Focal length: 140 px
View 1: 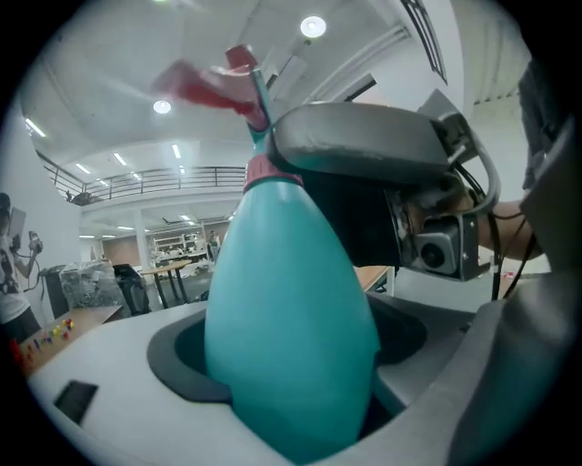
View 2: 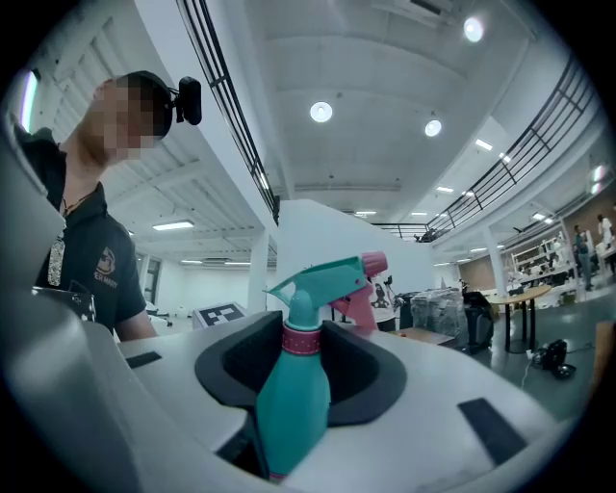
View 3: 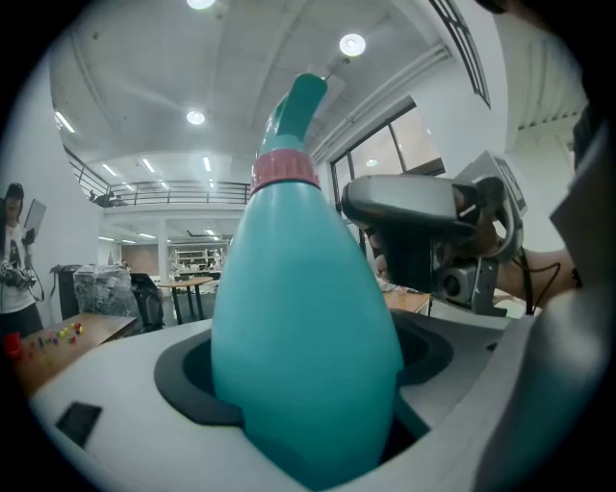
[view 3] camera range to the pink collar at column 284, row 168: 74 mm
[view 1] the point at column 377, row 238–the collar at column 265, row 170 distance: 83 mm
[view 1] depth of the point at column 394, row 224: 71 mm
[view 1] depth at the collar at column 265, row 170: 74 mm
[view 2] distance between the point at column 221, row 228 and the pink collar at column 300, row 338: 3642 mm
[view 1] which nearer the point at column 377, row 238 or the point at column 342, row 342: the point at column 342, row 342
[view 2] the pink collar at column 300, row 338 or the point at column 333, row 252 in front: the pink collar at column 300, row 338
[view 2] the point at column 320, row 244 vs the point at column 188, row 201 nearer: the point at column 188, row 201
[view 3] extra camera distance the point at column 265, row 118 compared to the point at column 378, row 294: 2552 mm
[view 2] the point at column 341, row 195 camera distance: 5704 mm
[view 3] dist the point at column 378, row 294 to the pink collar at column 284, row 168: 78 mm
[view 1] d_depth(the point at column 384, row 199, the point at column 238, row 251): 22 mm
